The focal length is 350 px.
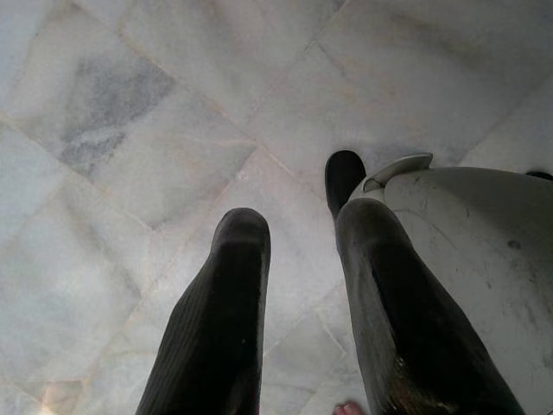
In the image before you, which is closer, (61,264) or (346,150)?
(346,150)

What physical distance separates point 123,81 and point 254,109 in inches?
9.30

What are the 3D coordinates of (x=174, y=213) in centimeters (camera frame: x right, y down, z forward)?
(-19.0, 1.1, 64.1)

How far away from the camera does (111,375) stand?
2.297 ft

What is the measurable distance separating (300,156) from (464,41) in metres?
0.325

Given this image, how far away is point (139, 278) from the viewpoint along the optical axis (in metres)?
0.665

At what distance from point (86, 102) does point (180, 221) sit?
269 mm

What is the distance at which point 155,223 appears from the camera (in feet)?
2.123

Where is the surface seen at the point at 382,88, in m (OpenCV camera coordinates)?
(0.173, -0.198, 0.588)

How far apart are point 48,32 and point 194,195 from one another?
38.9 cm

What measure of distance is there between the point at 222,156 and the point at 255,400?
578 mm

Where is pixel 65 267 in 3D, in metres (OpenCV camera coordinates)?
(-0.412, 0.117, 0.675)

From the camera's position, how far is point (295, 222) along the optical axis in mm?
628

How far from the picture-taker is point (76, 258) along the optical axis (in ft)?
2.200

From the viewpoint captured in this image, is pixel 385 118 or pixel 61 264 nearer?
pixel 385 118

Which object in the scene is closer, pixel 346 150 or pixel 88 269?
pixel 346 150

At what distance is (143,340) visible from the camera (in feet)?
2.238

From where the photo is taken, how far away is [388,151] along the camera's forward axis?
60.0 centimetres

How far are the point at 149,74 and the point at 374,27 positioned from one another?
390 mm

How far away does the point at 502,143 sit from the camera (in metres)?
0.584

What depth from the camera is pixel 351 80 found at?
591mm
